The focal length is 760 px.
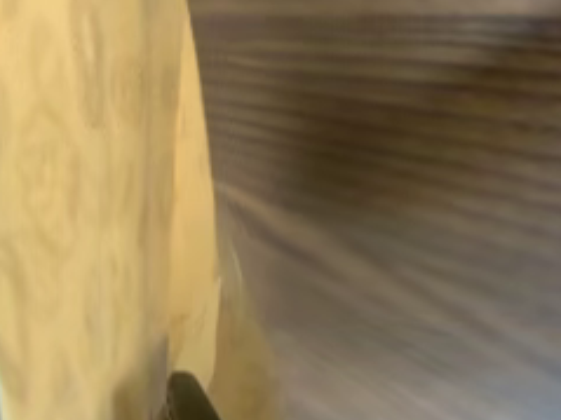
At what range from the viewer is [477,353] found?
0.26 meters

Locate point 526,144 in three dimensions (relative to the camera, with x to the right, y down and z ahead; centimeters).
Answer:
(7.1, -2.0, 23.8)

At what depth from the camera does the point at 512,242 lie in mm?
246

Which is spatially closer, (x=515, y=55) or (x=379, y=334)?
(x=515, y=55)

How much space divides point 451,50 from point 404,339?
99mm

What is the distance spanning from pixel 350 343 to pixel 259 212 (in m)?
0.06

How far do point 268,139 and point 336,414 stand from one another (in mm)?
106

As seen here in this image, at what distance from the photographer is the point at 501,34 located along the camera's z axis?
0.779 ft

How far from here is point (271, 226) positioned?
12.09 inches

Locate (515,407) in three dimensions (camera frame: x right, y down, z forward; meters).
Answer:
(0.070, 0.059, 0.255)

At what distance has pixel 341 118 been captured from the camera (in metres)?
0.28

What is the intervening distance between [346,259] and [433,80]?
7.2 cm

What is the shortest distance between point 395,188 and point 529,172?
4.5cm

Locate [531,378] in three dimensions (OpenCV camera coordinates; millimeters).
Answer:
(73, 50, 250)

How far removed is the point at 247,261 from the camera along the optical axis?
0.32 metres

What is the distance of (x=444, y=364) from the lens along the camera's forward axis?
26.8cm

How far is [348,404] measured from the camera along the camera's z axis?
0.972ft

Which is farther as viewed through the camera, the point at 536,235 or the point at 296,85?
the point at 296,85

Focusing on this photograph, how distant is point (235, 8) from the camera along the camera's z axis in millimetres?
300
